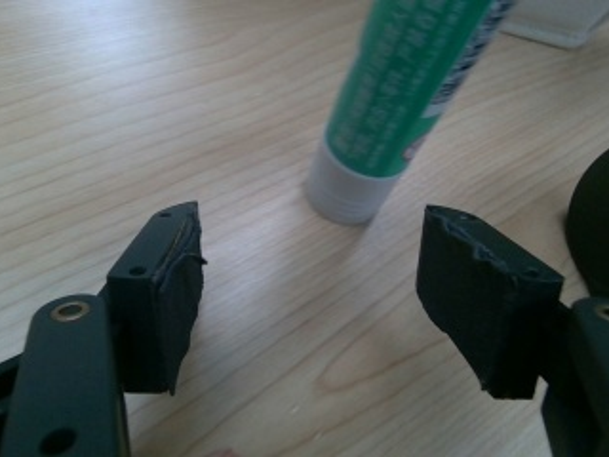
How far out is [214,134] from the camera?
0.455 ft

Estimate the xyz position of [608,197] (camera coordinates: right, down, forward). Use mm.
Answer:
(92, -10, 133)

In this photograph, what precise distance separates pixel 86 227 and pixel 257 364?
0.06 meters

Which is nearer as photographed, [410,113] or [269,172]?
[410,113]

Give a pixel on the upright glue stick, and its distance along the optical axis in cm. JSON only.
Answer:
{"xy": [394, 90], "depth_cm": 8.9}

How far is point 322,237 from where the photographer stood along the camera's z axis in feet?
0.42

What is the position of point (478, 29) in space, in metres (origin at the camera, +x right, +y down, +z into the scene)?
(0.031, -0.036, 0.077)

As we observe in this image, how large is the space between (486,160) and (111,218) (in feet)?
0.43

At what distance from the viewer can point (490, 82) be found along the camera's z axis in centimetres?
18.3

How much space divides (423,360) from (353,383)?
2.1 centimetres

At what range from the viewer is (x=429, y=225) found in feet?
0.31

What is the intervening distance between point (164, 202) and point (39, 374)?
0.254ft

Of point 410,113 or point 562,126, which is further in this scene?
point 562,126

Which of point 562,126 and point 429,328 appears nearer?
point 429,328

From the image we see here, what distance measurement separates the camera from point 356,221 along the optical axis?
0.13 m

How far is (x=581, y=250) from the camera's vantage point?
14.1 cm

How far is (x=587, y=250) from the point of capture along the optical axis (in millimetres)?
138

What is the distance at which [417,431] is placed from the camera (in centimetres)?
10.6
